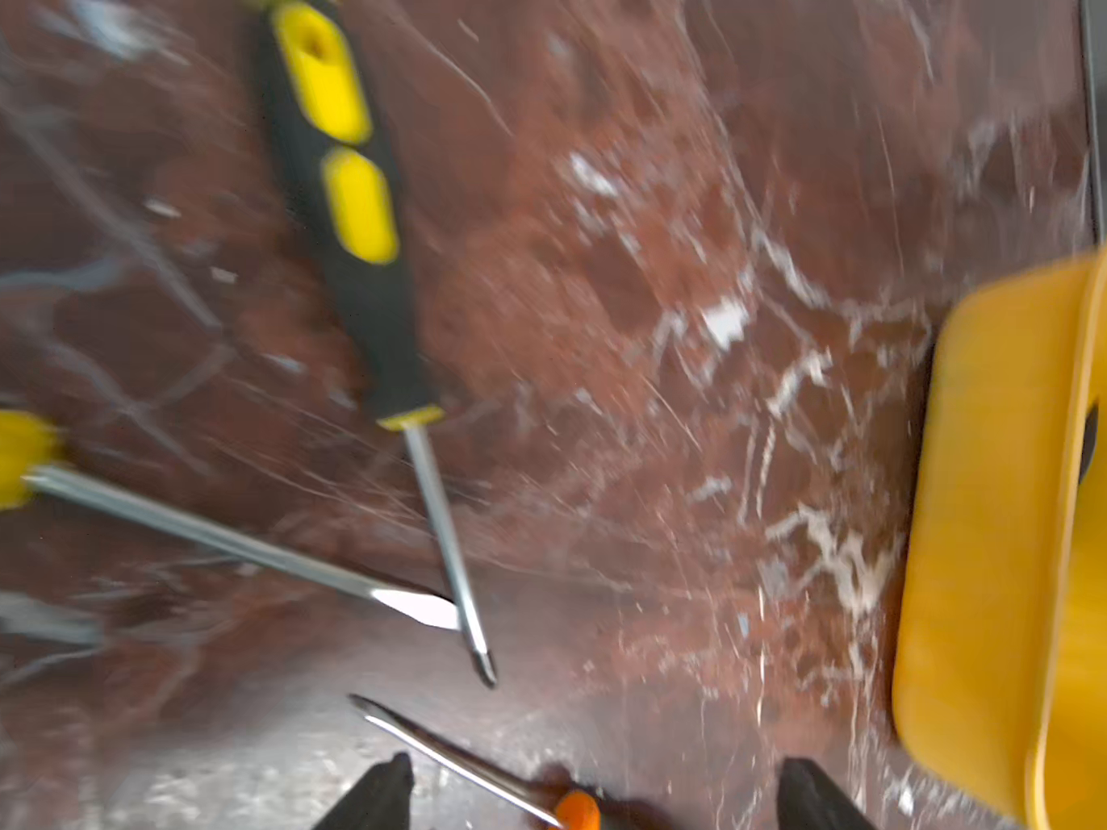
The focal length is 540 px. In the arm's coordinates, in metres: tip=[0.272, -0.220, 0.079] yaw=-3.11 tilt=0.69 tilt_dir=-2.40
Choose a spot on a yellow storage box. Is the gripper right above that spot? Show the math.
Yellow storage box: pixel (1049, 562)
Spot straight below the gripper: (462, 663)
Error right in the image ~ 0.203 m
Error up in the image ~ 0.018 m
Image right, in the arm's axes = (cos(yaw), sin(yaw)) = (cos(-3.11), sin(-3.11)) = (-1.000, -0.032)
Image up, in the arm's axes = (-sin(yaw), cos(yaw)) = (0.032, -1.000)
Move = error right * image right + error up * image up = 0.203 * (-1.000, -0.032) + 0.018 * (0.032, -1.000) = (-0.202, -0.024) m
New position = tip + move = (0.272, -0.220) + (-0.202, -0.024) = (0.070, -0.244) m
Distance to move = sqrt((-0.202)**2 + (-0.024)**2) = 0.203 m
Lined up (within 0.02 m)? 0.203 >= 0.02, so no
